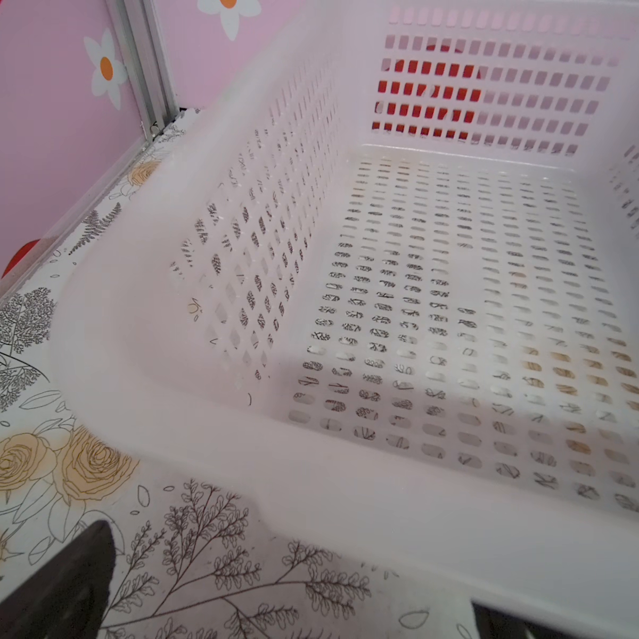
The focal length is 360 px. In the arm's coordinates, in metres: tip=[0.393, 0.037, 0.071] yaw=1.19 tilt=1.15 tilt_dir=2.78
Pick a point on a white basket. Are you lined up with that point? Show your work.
White basket: at (442, 304)
Spot straight below the gripper: (294, 578)
Error right in the picture ≈ 0.090 m
Error up in the picture ≈ 0.125 m
Picture right, in the arm's axes = (cos(yaw), sin(yaw)) = (cos(1.19), sin(1.19)) = (0.372, 0.928)
Picture up, in the arm's axes = (-sin(yaw), cos(yaw)) = (-0.928, 0.372)
Move = error right · picture right + error up · picture up = 0.090 · (0.372, 0.928) + 0.125 · (-0.928, 0.372) = (-0.083, 0.130) m
New position = tip + move = (0.393, 0.037) + (-0.083, 0.130) = (0.310, 0.167) m
Length of the move = √((-0.083)² + 0.130²) = 0.154 m
Lined up (within 0.02 m)? 0.154 ≥ 0.02, so no
